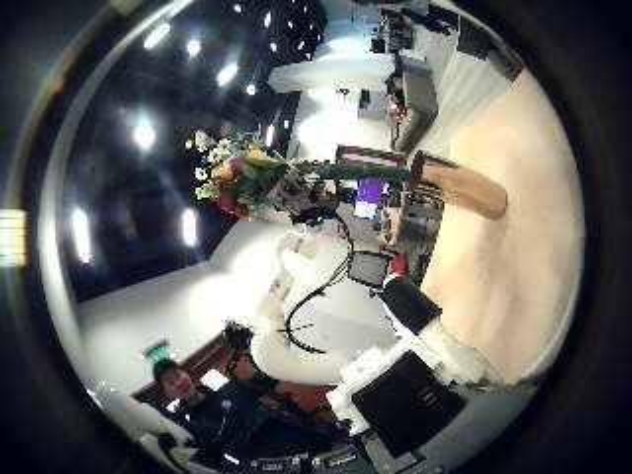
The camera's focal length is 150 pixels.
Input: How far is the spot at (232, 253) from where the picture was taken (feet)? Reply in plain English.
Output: The z-distance from the camera to the spot at (232, 253) is 8.8 ft.
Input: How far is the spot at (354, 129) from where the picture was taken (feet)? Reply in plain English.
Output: The z-distance from the camera to the spot at (354, 129) is 10.6 ft.
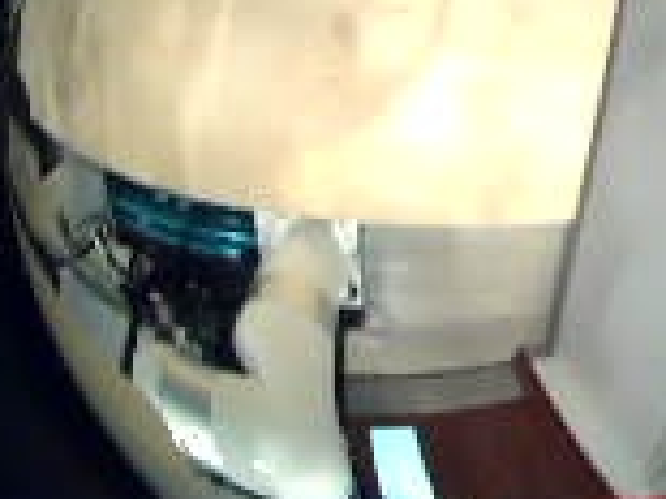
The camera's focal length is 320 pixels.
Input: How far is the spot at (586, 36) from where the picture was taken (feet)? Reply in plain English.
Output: The z-distance from the camera to the spot at (586, 36) is 0.8 ft.
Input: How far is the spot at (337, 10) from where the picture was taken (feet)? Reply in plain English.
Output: The z-distance from the camera to the spot at (337, 10) is 1.0 ft.
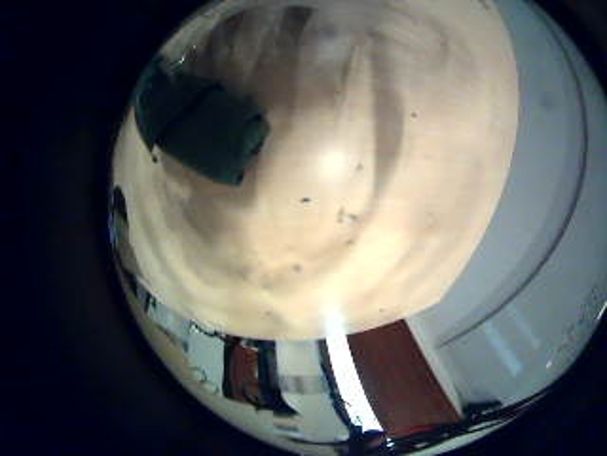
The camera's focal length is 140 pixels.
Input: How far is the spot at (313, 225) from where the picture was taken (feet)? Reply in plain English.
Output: The z-distance from the camera to the spot at (313, 225) is 0.3 ft.
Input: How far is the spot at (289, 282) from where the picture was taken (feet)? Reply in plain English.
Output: The z-distance from the camera to the spot at (289, 282) is 0.3 ft.
